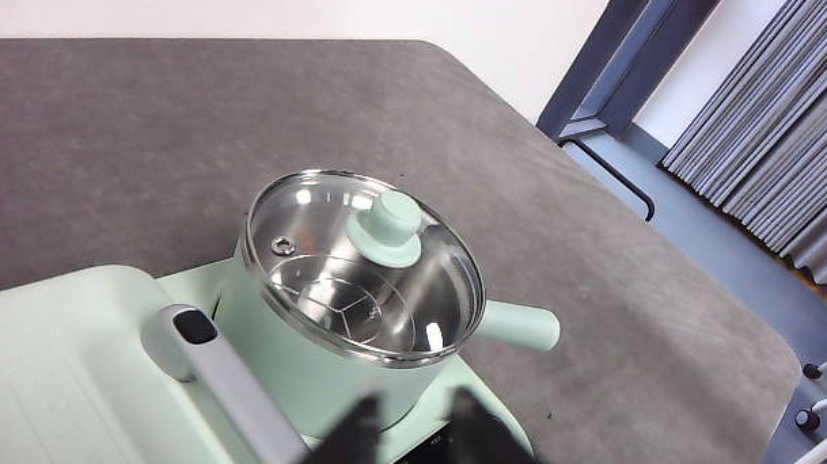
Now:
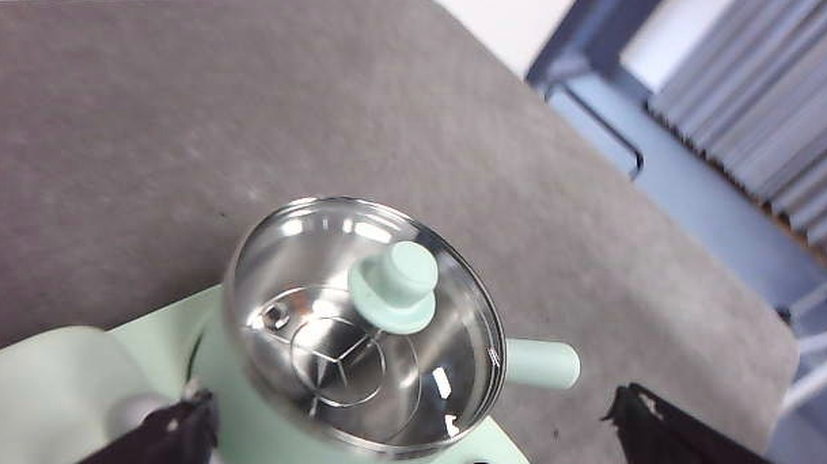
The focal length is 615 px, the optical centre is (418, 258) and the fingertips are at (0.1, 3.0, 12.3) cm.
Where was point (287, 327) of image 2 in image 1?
[297, 281]
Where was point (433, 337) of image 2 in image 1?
[422, 283]
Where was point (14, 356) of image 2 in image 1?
[67, 280]
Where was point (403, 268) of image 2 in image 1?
[391, 208]
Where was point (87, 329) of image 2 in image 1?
[129, 267]
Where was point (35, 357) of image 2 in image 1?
[86, 282]
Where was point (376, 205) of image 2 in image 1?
[373, 181]
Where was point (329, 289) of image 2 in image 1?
[332, 258]
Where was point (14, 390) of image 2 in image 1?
[68, 302]
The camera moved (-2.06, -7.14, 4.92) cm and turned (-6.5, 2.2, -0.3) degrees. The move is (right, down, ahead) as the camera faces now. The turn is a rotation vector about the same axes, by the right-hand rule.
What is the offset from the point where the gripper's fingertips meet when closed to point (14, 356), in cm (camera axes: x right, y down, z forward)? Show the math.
Same point in image 1: (67, 280)
Lens distortion: small
Without the rotation = (67, 280) rotated by (6.5, -2.2, 0.3) degrees = (34, 208)
Disparity in y = 208 - 356 = -148 px
Pixels from centre = 208 - 258 = -50 px
Depth = (focal length * move down - pixels from centre * move ahead) / disparity = (615 * (-7.14) - (-50) * 4.92) / (-148) = (-4391.1 - (-246)) / (-148) = -4145.1 / (-148) = 28.0 cm
Right of the camera = (x - centre x) * depth / focal length = (14 - 418) * 28.0 / 615 = -18.4 cm
Down from the camera = (y - centre y) * depth / focal length = (356 - 258) * 28.0 / 615 = 4.5 cm
Offset = (right, down, depth) - fingertips = (-18.4, 4.5, 28.0) - (0.1, 3.0, 12.3) = (-18.5, 1.5, 15.7) cm
Is that point where the fingertips would close? no
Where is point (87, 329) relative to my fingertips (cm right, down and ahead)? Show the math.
Same point in image 1: (129, 267)
Lens distortion: small
Without the rotation = (129, 267) rotated by (6.5, -2.2, 0.3) degrees = (98, 195)
Disparity in y = 195 - 329 = -134 px
Pixels from centre = 195 - 258 = -63 px
Depth = (focal length * move down - pixels from centre * move ahead) / disparity = (615 * (-7.14) - (-63) * 4.92) / (-134) = (-4391.1 - (-309.96)) / (-134) = -4081.14 / (-134) = 30.5 cm
Right of the camera ~ -16.3 cm
Down from the camera ~ 3.5 cm
Offset = (right, down, depth) - fingertips = (-16.3, 3.5, 30.5) - (0.1, 3.0, 12.3) = (-16.4, 0.5, 18.2) cm
Is that point where the fingertips would close? no
